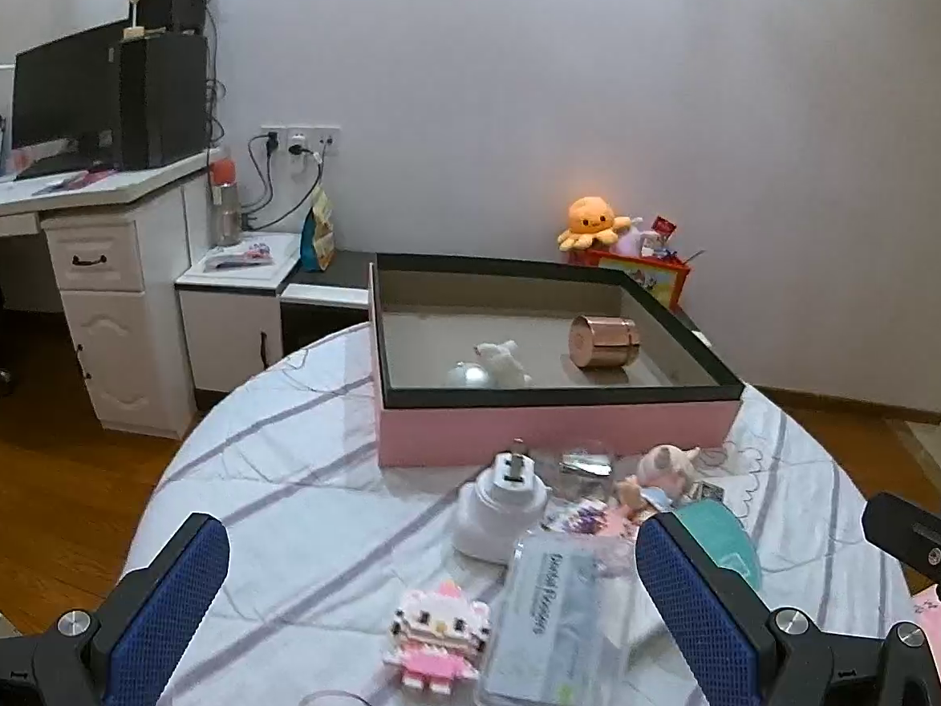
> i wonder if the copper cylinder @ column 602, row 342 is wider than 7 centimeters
no
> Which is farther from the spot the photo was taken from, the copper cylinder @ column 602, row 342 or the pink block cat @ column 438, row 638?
the copper cylinder
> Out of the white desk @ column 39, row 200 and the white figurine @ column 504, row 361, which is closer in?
the white figurine
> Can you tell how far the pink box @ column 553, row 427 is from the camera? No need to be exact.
roughly 31 centimeters
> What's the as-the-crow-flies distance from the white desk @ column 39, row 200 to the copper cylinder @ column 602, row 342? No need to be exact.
roughly 125 centimeters
